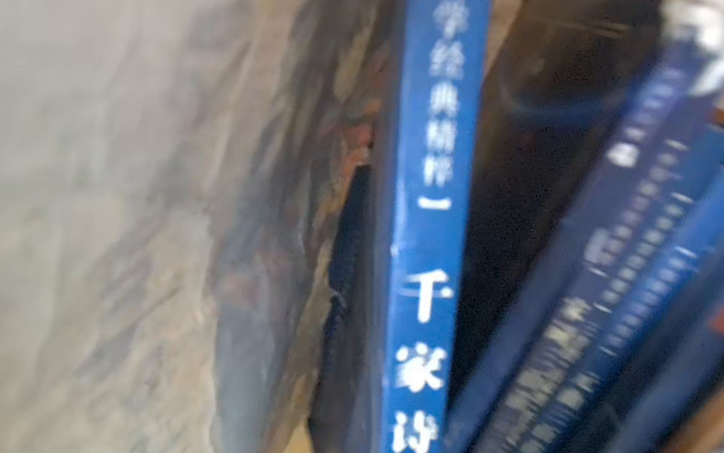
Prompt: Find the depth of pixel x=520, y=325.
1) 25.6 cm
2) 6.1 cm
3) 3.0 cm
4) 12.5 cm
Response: 4

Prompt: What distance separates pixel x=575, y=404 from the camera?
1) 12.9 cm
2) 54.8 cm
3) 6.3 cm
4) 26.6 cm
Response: 1

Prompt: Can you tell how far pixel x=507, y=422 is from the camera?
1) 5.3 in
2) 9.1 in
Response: 1

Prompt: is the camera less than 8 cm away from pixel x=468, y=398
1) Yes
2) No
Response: 2

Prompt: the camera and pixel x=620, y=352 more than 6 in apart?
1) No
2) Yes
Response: 1

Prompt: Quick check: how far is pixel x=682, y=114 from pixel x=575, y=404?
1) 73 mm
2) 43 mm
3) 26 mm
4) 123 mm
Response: 1

